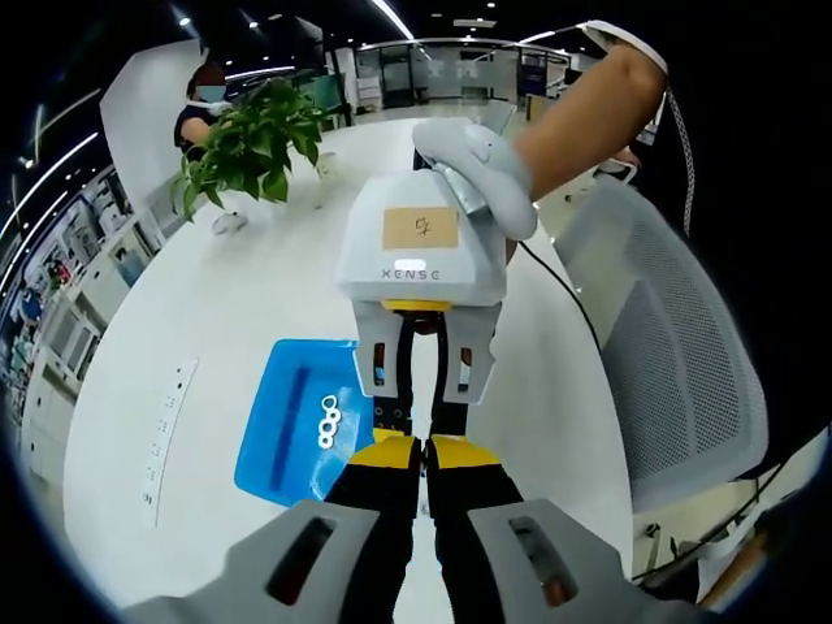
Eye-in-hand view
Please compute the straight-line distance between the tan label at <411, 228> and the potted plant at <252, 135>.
51.9 centimetres
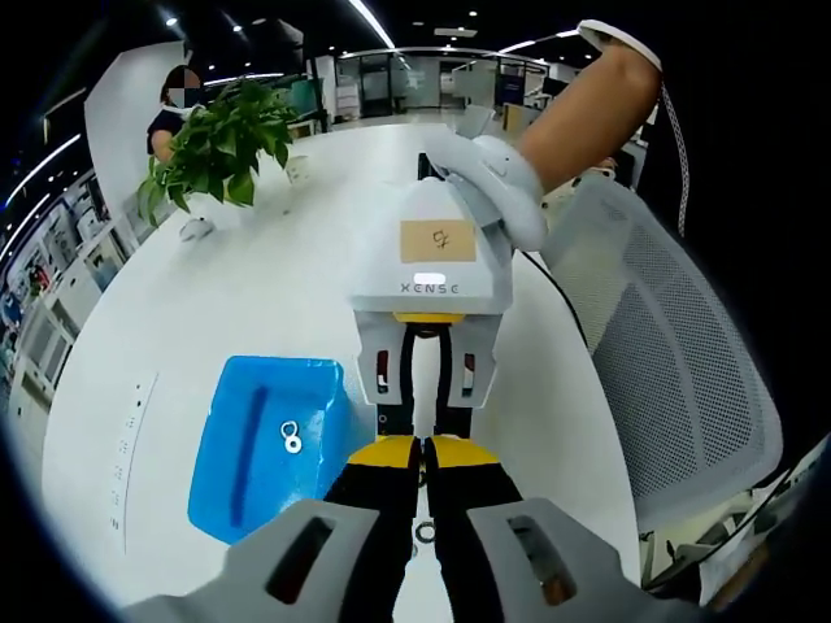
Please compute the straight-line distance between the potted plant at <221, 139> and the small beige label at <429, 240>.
50.0 centimetres
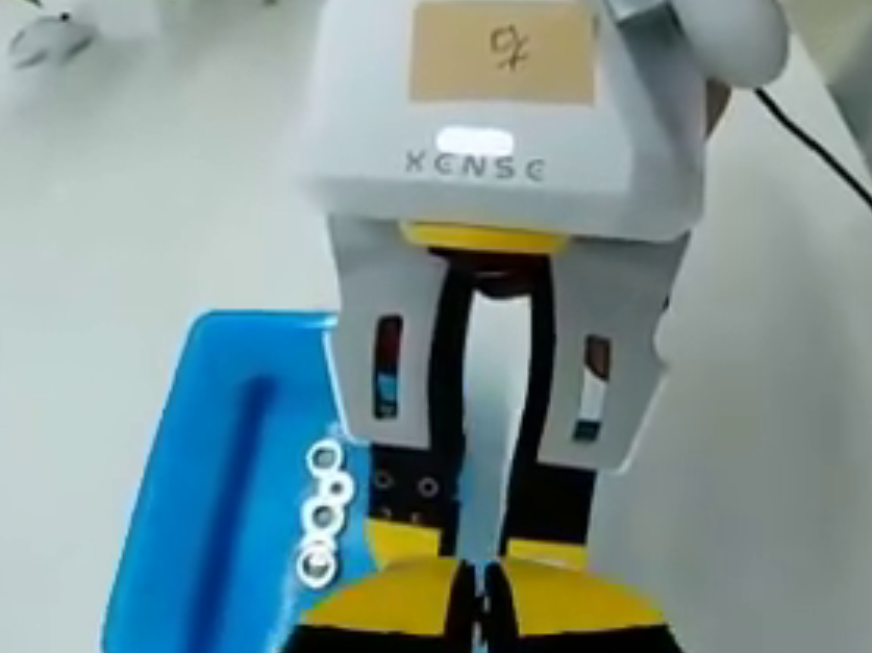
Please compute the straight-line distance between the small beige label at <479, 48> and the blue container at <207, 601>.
26.8 centimetres
